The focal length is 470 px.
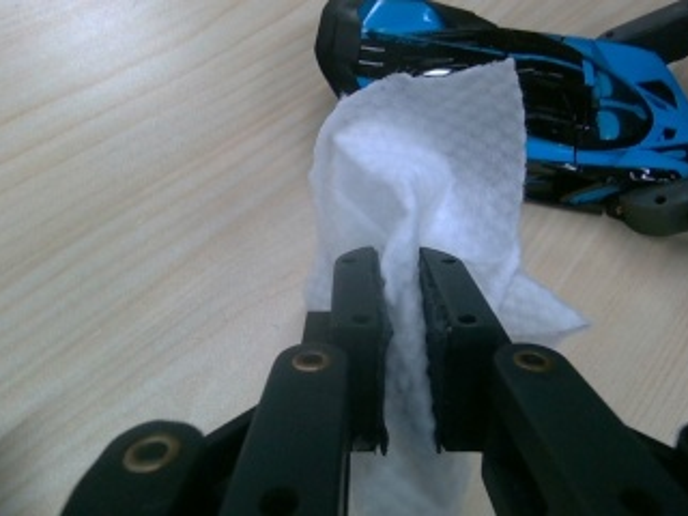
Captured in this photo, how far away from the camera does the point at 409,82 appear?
0.113m

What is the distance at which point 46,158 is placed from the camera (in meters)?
0.155

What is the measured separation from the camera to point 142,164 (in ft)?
0.519

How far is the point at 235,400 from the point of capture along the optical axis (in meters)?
0.130

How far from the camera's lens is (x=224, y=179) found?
16.0 cm

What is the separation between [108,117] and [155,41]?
0.040 metres

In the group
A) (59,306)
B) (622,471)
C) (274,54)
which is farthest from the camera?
(274,54)

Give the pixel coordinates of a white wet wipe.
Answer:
(422, 183)

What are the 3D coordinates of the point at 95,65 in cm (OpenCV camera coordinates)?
(-9.2, -7.1, 17.3)

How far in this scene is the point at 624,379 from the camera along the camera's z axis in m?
0.147

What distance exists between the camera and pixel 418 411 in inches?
3.41

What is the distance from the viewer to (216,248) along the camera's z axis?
0.149 metres

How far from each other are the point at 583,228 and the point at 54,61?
8.02 inches

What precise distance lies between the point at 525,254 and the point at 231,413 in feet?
0.359

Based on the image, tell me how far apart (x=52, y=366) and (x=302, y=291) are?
0.072 metres

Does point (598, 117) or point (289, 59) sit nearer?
point (598, 117)

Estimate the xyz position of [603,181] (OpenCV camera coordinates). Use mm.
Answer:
(88, -26, 156)

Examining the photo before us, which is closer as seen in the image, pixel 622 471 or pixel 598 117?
pixel 622 471
